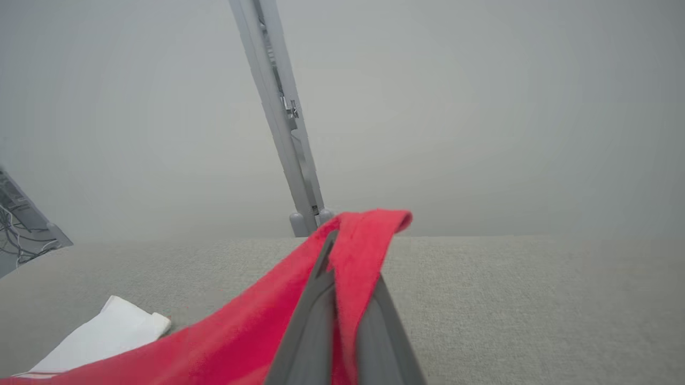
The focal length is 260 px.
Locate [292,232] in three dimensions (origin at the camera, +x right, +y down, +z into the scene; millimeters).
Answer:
(-139, 55, 734)

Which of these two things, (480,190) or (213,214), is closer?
(480,190)

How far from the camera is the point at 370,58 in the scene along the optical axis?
457 millimetres

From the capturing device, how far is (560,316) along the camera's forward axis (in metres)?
0.213

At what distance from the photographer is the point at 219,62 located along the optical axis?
512 millimetres

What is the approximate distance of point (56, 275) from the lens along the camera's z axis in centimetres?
42.2

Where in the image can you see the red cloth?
(354, 262)

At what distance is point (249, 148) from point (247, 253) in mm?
326

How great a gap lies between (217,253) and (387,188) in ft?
1.220

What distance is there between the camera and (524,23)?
378 millimetres

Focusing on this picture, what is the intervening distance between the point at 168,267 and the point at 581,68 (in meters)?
0.688

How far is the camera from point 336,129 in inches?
21.55

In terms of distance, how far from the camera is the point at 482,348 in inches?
7.93

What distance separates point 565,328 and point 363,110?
0.446 metres

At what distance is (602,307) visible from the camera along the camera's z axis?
213 mm

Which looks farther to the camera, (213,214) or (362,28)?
(213,214)

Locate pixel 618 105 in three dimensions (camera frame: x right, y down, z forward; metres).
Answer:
(0.442, -0.172, 0.400)

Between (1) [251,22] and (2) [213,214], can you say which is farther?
(2) [213,214]
